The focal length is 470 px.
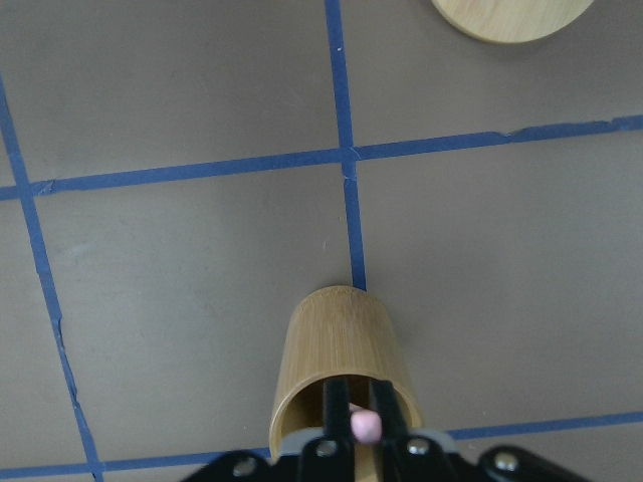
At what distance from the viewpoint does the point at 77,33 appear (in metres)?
0.313

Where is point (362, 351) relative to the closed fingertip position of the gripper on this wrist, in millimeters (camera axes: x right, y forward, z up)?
(9, 93, -2)

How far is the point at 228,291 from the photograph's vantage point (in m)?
0.358

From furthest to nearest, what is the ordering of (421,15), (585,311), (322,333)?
(585,311) → (421,15) → (322,333)

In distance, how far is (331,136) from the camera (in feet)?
1.079

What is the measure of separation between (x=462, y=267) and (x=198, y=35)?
0.249 meters

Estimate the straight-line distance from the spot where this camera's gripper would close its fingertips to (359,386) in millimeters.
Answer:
95

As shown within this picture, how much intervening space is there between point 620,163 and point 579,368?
16.2cm

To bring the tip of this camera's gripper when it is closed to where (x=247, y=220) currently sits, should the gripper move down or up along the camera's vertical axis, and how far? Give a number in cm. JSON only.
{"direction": "up", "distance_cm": 7.4}

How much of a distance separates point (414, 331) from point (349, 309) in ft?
0.262

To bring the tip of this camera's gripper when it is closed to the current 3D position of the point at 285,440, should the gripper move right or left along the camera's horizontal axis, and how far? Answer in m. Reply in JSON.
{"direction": "left", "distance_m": 0.023}

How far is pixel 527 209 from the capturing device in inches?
13.41

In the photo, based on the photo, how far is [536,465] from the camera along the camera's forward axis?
0.342 ft

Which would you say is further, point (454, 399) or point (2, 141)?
point (454, 399)

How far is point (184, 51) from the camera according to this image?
0.316 meters

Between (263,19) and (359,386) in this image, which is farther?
(263,19)

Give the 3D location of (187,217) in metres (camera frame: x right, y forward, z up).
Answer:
(-0.100, 0.344, 0.019)

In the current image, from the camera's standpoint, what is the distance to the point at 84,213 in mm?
344

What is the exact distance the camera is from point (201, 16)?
31.0 cm

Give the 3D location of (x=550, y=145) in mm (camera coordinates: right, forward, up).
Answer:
(160, 329, 69)

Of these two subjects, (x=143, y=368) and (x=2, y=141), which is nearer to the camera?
(x=2, y=141)

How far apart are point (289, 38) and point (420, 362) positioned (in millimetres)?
259

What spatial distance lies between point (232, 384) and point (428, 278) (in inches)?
7.00

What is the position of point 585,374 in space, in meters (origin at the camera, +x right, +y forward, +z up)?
(0.210, 0.373, -0.105)

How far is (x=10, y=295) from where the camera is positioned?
1.183 feet

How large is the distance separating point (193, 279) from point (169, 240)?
0.035m

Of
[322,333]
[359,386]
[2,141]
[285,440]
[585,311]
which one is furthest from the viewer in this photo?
[585,311]
